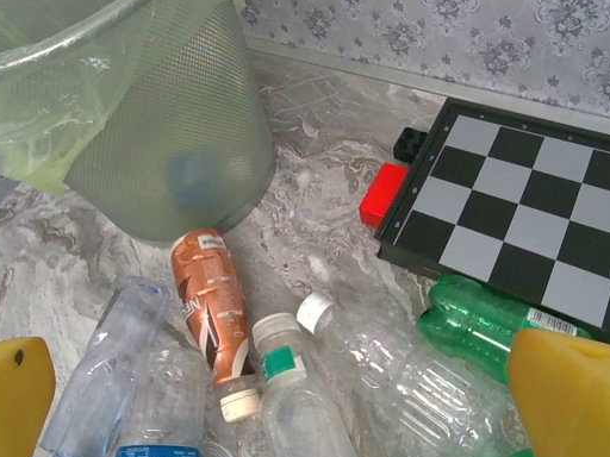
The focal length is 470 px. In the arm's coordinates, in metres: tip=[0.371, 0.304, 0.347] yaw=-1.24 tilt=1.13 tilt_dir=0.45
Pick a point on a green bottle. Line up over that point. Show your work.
Green bottle: at (473, 323)
Spot straight below the gripper: below the image
Gap right in the image ≈ 0.082 m
Gap up in the image ≈ 0.099 m
Image right, in the arm's axes = (cos(yaw), sin(yaw)) = (cos(-1.24), sin(-1.24)) = (0.325, -0.946)
Image up, in the arm's axes = (-sin(yaw), cos(yaw)) = (0.946, 0.325)
Move = gap right × image right + gap up × image up = 0.082 × (0.325, -0.946) + 0.099 × (0.946, 0.325) = (0.120, -0.045) m
Target = tip + move = (0.371, 0.304) + (0.120, -0.045) = (0.491, 0.259) m
Length of the move = √(0.120² + (-0.045)²) = 0.128 m
Already lined up (within 0.02 m)? 0.128 ≥ 0.02, so no
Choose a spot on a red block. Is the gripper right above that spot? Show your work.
Red block: at (388, 180)
Spot straight below the gripper: below the image
Gap right in the image ≈ 0.043 m
Gap up in the image ≈ 0.253 m
Image right, in the arm's axes = (cos(yaw), sin(yaw)) = (cos(-1.24), sin(-1.24)) = (0.325, -0.946)
Image up, in the arm's axes = (-sin(yaw), cos(yaw)) = (0.946, 0.325)
Move = gap right × image right + gap up × image up = 0.043 × (0.325, -0.946) + 0.253 × (0.946, 0.325) = (0.253, 0.042) m
Target = tip + move = (0.371, 0.304) + (0.253, 0.042) = (0.624, 0.346) m
Length of the move = √(0.253² + 0.042²) = 0.256 m
Lined up (within 0.02 m)? 0.256 ≥ 0.02, so no
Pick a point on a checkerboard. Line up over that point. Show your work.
Checkerboard: at (534, 208)
Spot straight below the gripper: below the image
Gap right in the image ≈ 0.158 m
Gap up in the image ≈ 0.194 m
Image right, in the arm's axes = (cos(yaw), sin(yaw)) = (cos(-1.24), sin(-1.24)) = (0.325, -0.946)
Image up, in the arm's axes = (-sin(yaw), cos(yaw)) = (0.946, 0.325)
Move = gap right × image right + gap up × image up = 0.158 × (0.325, -0.946) + 0.194 × (0.946, 0.325) = (0.235, -0.086) m
Target = tip + move = (0.371, 0.304) + (0.235, -0.086) = (0.606, 0.218) m
Length of the move = √(0.235² + (-0.086)²) = 0.250 m
Already lined up (within 0.02 m)? 0.250 ≥ 0.02, so no
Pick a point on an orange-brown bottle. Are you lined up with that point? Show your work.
Orange-brown bottle: at (209, 286)
Spot straight below the gripper: below the image
Gap right in the image ≈ -0.127 m
Gap up in the image ≈ 0.154 m
Image right, in the arm's axes = (cos(yaw), sin(yaw)) = (cos(-1.24), sin(-1.24)) = (0.325, -0.946)
Image up, in the arm's axes = (-sin(yaw), cos(yaw)) = (0.946, 0.325)
Move = gap right × image right + gap up × image up = -0.127 × (0.325, -0.946) + 0.154 × (0.946, 0.325) = (0.104, 0.170) m
Target = tip + move = (0.371, 0.304) + (0.104, 0.170) = (0.475, 0.474) m
Length of the move = √(0.104² + 0.170²) = 0.199 m
Lined up (within 0.02 m)? 0.199 ≥ 0.02, so no
